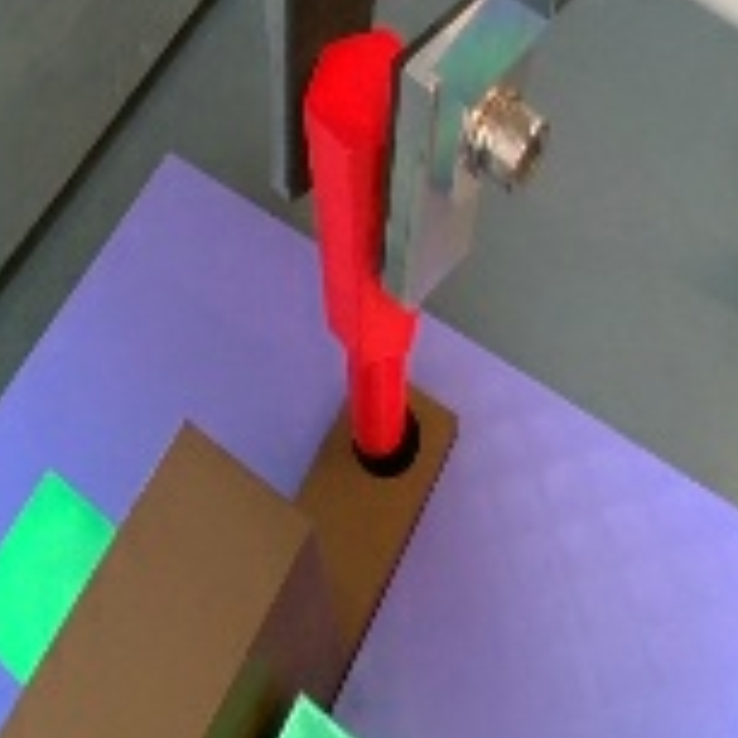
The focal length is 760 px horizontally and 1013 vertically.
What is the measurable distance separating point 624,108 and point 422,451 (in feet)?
0.629

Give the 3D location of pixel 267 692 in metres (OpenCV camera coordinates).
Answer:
(-0.019, 0.046, 0.143)

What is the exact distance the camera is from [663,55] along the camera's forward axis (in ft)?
1.159

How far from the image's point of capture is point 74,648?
0.416 ft

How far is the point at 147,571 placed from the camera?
13.2 cm

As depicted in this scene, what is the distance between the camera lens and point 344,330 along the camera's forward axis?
17.0 centimetres

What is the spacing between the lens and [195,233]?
0.854 ft

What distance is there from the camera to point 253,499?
0.447 ft

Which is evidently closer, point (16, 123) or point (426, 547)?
point (426, 547)

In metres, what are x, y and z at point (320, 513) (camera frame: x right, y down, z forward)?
(-0.014, 0.030, 0.209)

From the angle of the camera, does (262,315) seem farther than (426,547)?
Yes

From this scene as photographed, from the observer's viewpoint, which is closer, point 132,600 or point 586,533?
point 132,600

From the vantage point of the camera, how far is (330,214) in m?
0.145

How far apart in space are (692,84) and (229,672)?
0.307m

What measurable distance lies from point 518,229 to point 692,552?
0.139m

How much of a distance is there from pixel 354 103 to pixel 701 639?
14.3cm

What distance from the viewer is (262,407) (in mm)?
234

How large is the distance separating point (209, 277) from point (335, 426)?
0.066 metres

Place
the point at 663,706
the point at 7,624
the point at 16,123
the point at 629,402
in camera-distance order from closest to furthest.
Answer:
the point at 7,624 < the point at 663,706 < the point at 629,402 < the point at 16,123

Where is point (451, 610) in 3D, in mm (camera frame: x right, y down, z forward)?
(22, 49, 207)

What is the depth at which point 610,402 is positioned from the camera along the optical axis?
28.8 centimetres

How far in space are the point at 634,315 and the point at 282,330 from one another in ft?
0.472

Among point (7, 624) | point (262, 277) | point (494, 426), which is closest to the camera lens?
point (7, 624)
